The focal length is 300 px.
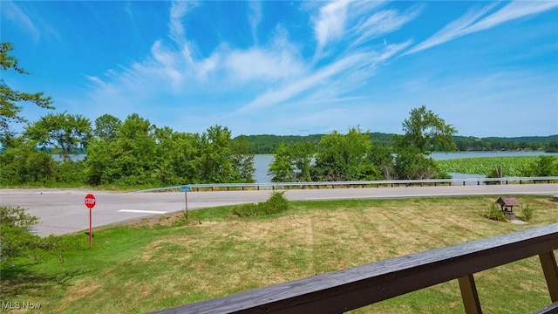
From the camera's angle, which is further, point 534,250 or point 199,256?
point 199,256

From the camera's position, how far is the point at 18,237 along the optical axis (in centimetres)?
389

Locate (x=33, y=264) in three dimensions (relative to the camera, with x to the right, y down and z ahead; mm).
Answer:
(-5463, 2397, 6598)

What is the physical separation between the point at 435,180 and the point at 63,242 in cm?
1708

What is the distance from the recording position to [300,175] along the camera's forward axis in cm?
2002

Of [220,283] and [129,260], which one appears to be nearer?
[220,283]

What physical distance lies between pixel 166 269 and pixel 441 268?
6.39 metres

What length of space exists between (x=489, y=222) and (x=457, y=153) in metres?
18.4

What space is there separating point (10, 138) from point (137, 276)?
3.43 metres

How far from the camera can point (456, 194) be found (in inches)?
567

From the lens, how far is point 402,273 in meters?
1.03

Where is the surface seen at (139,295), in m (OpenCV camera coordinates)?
(-2.48, 2.45, 5.25)

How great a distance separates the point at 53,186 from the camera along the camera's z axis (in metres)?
20.3

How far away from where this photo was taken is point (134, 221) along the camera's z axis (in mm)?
10359

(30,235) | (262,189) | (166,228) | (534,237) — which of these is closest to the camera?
(534,237)

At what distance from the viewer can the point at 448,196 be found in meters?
13.9

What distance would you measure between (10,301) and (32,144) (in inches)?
105

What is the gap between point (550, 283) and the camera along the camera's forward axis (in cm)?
152

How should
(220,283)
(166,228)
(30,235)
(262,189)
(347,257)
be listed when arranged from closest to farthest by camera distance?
1. (30,235)
2. (220,283)
3. (347,257)
4. (166,228)
5. (262,189)

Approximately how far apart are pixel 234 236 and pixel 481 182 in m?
16.6

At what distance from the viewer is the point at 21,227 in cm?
414

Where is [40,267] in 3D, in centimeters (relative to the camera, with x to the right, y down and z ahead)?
(-522, 241, 648)

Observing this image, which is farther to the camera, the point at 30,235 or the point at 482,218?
the point at 482,218
